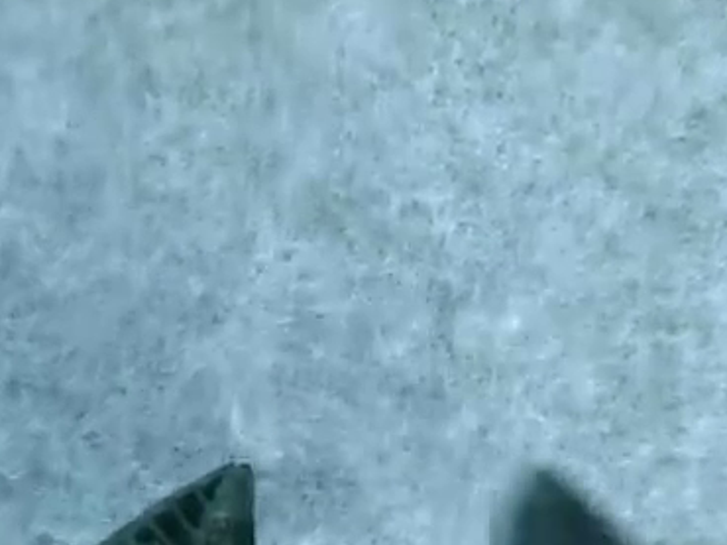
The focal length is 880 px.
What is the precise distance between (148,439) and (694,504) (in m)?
0.092

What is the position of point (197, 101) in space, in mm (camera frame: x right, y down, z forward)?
(-28, -29, 153)

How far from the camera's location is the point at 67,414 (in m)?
0.146

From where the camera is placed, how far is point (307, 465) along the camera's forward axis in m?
0.146

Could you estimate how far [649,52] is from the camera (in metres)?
0.156

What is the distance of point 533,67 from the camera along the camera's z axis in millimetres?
155

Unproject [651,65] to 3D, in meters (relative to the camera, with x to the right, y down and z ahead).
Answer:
(0.048, -0.035, 0.156)

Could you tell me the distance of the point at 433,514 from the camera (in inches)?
5.75

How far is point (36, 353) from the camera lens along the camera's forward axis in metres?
0.147

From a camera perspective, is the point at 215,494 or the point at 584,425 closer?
the point at 215,494

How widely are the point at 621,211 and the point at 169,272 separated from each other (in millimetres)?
77

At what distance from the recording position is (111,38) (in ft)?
0.506

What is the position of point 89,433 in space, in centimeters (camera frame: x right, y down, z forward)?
(-4.6, 2.7, 14.6)

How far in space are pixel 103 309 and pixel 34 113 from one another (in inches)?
1.42

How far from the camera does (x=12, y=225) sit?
15.0 cm

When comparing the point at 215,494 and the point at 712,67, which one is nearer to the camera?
the point at 215,494

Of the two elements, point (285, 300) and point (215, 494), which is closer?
point (215, 494)

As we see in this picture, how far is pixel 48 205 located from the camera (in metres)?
0.150

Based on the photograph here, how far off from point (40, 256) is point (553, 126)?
90 millimetres

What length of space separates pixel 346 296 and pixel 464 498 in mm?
39

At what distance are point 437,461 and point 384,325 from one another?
2.4cm
